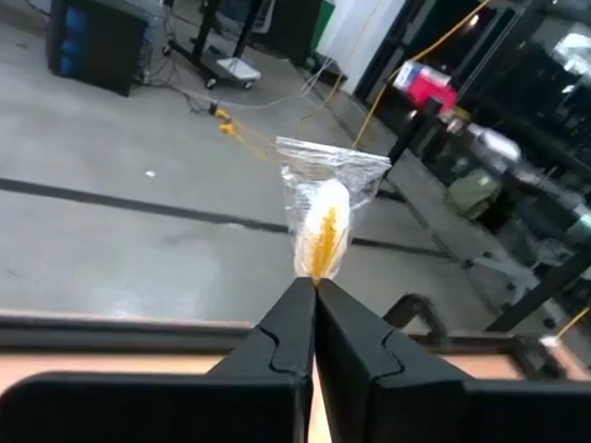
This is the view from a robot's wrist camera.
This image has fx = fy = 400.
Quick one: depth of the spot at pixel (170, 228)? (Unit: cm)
176.2

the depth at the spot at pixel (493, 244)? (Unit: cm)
351.1

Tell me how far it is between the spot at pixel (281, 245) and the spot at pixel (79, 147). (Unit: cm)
111.4

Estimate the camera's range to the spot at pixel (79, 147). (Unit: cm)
189.5

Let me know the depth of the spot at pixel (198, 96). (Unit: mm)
3055

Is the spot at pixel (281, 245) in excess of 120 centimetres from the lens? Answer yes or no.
Yes

